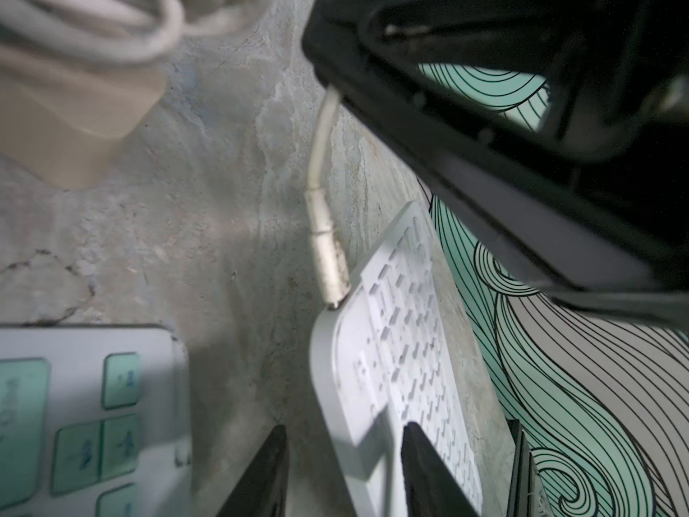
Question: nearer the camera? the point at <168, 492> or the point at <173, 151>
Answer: the point at <168, 492>

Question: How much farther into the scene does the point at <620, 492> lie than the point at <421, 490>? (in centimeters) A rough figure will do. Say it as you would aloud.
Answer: thirty-four centimetres

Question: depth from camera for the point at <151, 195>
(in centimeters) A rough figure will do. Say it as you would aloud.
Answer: twelve centimetres

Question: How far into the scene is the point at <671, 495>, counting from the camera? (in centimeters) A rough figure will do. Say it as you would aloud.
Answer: thirty-nine centimetres

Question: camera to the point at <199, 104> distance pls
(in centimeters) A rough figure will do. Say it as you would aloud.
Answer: sixteen centimetres

